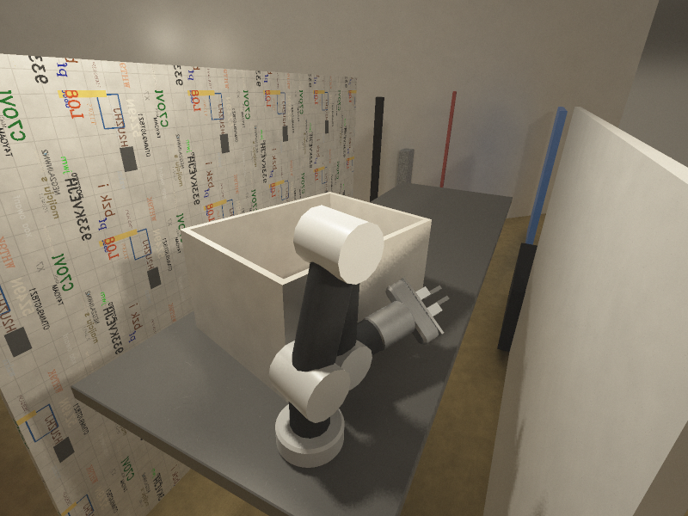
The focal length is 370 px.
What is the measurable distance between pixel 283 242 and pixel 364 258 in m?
0.482

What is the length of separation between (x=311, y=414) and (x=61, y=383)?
803 mm

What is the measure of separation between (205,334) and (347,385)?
1.305 feet

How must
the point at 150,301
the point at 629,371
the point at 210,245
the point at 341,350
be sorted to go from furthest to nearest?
the point at 150,301 → the point at 210,245 → the point at 341,350 → the point at 629,371

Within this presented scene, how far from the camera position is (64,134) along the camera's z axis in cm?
80.5

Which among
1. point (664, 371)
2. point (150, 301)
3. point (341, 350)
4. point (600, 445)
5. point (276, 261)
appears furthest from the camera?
point (150, 301)

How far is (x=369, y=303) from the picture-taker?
0.699 m

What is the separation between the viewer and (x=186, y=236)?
0.684m

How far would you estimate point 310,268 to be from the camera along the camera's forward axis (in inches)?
17.84

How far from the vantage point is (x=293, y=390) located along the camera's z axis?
0.464 m

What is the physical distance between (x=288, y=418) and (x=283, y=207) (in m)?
0.470

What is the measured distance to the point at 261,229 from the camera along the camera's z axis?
2.695ft

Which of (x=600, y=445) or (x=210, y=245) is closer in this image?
(x=600, y=445)

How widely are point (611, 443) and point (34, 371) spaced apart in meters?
1.082

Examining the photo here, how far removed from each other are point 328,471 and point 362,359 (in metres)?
0.156

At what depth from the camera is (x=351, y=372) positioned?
0.558 meters

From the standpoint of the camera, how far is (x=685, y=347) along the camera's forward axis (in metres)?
0.217

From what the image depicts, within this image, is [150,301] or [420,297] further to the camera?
[150,301]

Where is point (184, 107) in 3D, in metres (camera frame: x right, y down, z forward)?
(-0.453, -0.426, 1.056)

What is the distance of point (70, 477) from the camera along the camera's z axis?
988mm

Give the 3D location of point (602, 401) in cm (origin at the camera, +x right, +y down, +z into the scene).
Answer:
(23.6, 13.1, 34.0)

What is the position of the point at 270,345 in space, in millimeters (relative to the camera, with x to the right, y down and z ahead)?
(-116, 138, 589)
